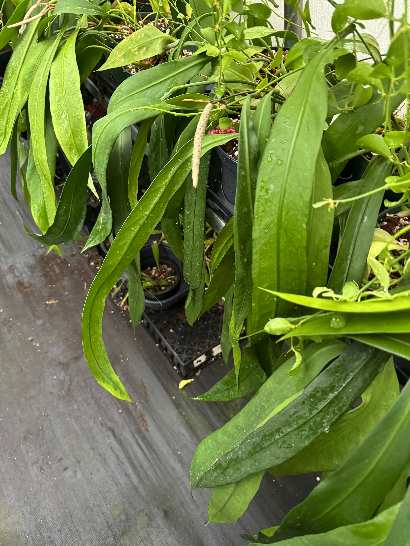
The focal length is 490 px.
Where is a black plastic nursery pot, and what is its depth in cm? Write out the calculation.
Location: (178, 269)
Opposite edges: (154, 235), (170, 306)
Apparent size = √((170 − 154)² + (306 − 235)²) = 73 px
Physical size ≈ 15.0 cm
Depth = focal length × physical size / apparent size = 490 × 15.0 / 73 = 100.7 cm
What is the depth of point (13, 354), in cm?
102.5
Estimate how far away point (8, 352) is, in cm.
102.7
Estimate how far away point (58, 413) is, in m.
0.94
